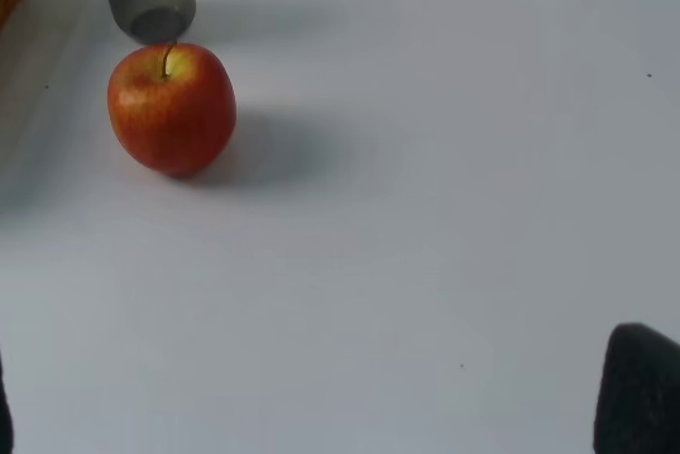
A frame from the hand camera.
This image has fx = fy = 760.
[request] depth of the apple
Report lengths in metres.
[reply] 0.441 m
[request] Estimate the apple's real width, not how big it looks in the image. Report lengths in metres.
[reply] 0.074 m
